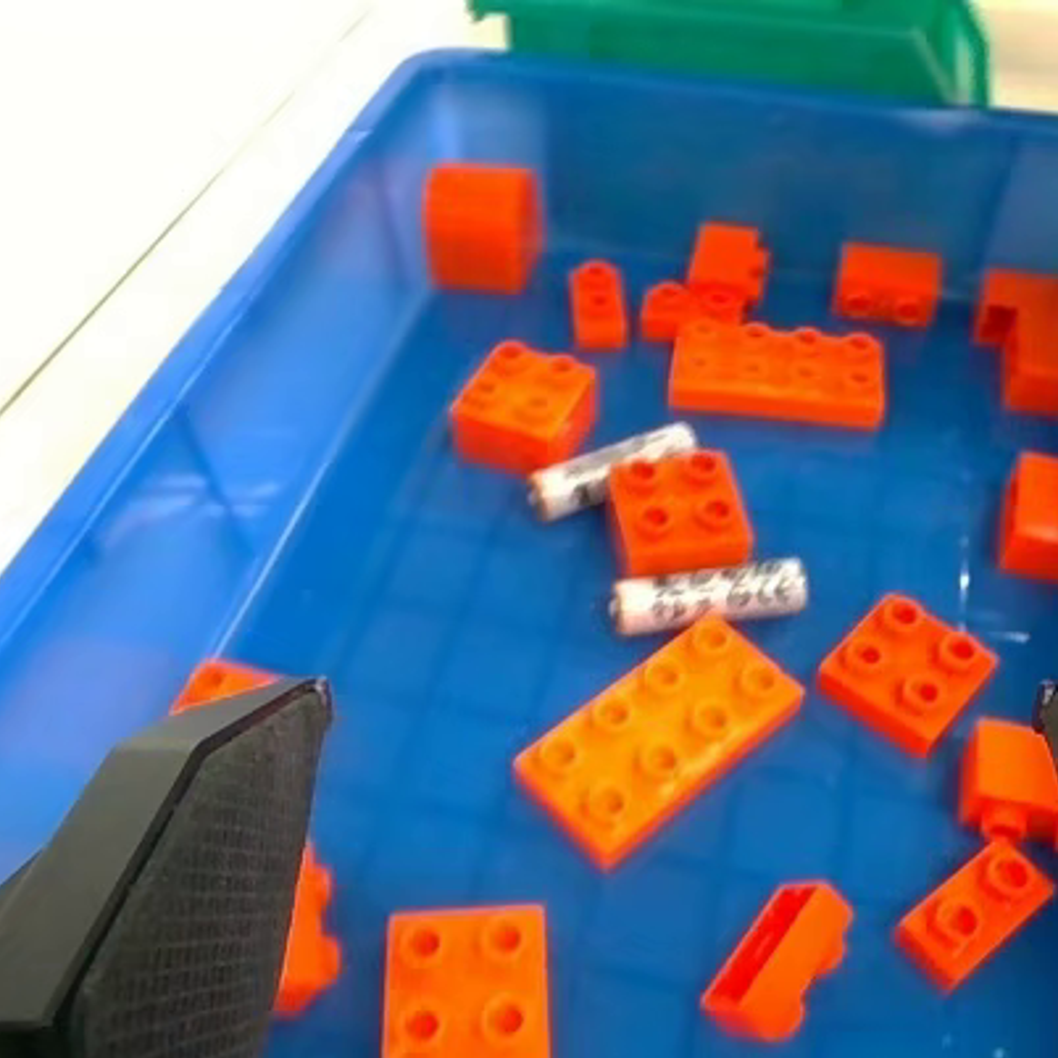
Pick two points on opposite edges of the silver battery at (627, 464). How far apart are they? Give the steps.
Real size ≈ 4.6 cm
Edges: (530, 501), (695, 439)
Size in the image = √((695 - 530)² + (501 - 439)²) = 176 px
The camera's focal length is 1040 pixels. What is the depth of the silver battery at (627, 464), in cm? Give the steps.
Distance from the camera = focal length × real size / size in the image = 1040 × 4.6 / 176 = 27.2 cm
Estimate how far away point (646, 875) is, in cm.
20.7
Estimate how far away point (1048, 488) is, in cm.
25.3
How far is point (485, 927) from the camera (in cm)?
18.8
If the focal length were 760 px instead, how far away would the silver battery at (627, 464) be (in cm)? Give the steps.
Distance from the camera = focal length × real size / size in the image = 760 × 4.6 / 176 = 19.9 cm
